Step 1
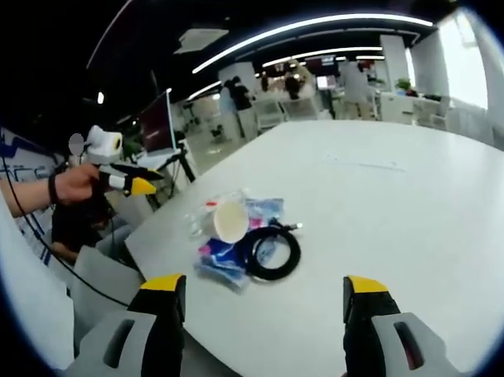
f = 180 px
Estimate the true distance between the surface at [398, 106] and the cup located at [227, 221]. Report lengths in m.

about 3.33 m

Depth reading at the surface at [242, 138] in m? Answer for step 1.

about 3.96 m

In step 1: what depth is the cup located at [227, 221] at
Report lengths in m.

about 0.29 m

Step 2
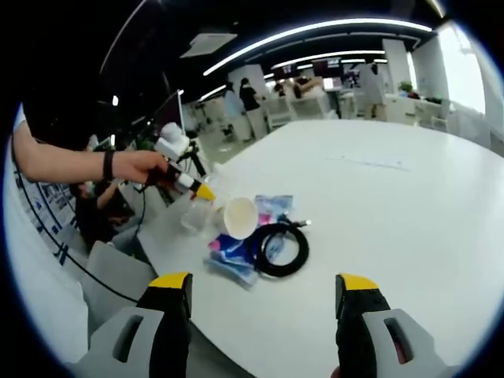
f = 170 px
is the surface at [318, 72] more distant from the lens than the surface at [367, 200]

yes

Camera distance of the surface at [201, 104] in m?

about 4.29 m

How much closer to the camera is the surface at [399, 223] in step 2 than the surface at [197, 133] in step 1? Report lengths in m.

4.28 m

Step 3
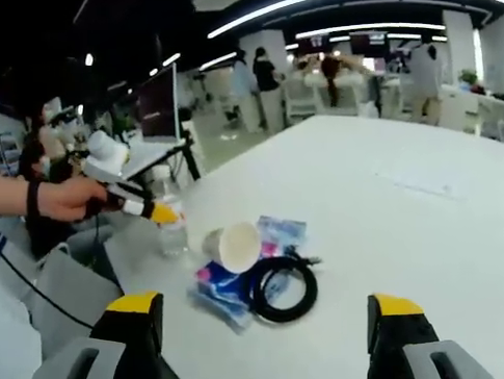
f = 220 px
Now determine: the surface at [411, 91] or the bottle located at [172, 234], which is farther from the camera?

the surface at [411, 91]

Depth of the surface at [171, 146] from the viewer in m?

about 0.61 m

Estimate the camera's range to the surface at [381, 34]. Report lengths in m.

about 2.19 m

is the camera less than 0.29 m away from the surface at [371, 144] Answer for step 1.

no

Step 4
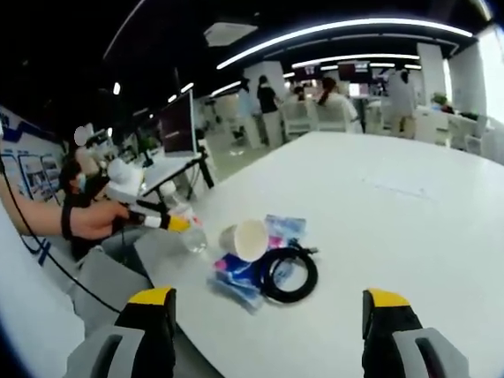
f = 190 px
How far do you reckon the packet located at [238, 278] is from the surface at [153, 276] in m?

about 0.24 m

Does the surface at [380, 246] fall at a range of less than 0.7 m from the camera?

yes

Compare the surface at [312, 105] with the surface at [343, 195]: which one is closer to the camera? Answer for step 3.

the surface at [343, 195]

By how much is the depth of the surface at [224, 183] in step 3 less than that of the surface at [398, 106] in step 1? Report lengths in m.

1.28 m

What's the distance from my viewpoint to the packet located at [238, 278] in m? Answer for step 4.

about 0.28 m

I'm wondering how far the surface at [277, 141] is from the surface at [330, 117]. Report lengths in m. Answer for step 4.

about 1.67 m

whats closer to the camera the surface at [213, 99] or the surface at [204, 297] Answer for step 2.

the surface at [204, 297]

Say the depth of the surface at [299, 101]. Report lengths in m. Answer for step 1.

about 1.92 m

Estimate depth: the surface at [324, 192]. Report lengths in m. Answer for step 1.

about 0.40 m

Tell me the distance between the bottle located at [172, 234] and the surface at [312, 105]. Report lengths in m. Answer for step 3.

about 2.78 m

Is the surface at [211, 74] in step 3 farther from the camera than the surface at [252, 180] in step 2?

yes

